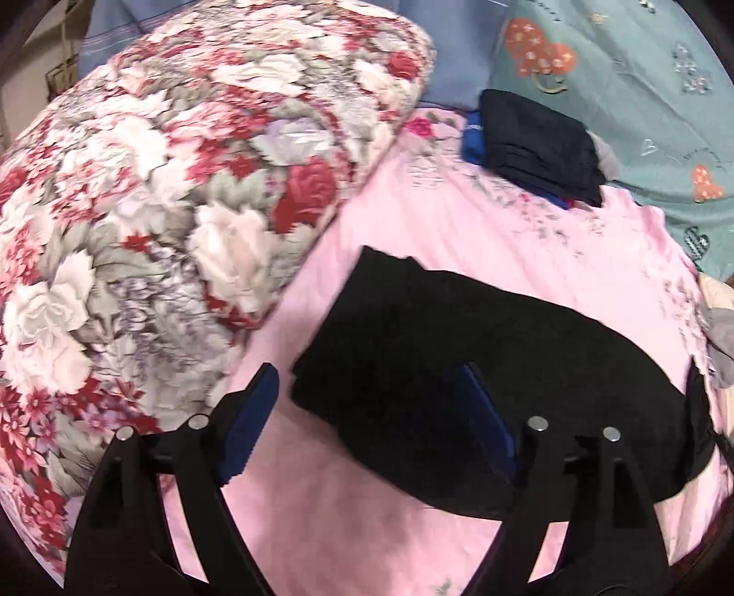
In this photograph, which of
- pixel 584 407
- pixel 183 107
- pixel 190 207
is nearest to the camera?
pixel 190 207

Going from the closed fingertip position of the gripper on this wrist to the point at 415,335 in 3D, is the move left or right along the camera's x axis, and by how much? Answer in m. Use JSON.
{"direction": "right", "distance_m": 0.036}

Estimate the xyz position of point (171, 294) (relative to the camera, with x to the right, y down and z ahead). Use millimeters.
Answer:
(-96, 1, 114)

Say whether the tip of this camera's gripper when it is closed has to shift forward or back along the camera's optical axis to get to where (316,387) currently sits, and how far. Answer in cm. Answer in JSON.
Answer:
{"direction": "forward", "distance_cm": 4.6}

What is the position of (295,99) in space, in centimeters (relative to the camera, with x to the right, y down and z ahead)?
(-6.1, -16.4, 19.6)

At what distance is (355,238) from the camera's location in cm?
26.6

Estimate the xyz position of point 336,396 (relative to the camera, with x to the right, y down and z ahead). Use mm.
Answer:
(-19, 68, 173)

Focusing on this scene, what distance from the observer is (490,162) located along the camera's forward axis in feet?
1.086

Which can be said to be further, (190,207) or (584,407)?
(584,407)

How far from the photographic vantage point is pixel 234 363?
0.174m

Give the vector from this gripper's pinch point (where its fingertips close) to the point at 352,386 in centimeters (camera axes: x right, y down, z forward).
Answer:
(-0.9, 2.7, 4.6)

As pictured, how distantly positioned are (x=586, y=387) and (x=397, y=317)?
201 millimetres

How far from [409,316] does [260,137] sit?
0.558ft

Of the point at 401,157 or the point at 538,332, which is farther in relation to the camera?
the point at 401,157

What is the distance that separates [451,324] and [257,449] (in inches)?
6.63

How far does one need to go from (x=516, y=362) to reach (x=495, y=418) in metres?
0.147

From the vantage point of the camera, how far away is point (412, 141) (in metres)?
0.371

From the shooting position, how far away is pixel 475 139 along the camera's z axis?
347mm

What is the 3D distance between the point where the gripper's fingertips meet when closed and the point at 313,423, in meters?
0.075

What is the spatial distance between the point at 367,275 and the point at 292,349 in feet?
0.266

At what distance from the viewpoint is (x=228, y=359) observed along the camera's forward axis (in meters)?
0.165

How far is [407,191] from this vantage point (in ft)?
1.035

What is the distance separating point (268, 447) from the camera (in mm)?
155

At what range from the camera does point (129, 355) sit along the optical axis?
9.4 cm

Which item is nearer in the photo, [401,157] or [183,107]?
[183,107]

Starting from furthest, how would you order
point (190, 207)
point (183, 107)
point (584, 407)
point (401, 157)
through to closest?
point (401, 157) > point (584, 407) > point (183, 107) > point (190, 207)

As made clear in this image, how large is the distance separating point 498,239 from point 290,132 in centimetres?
24.8
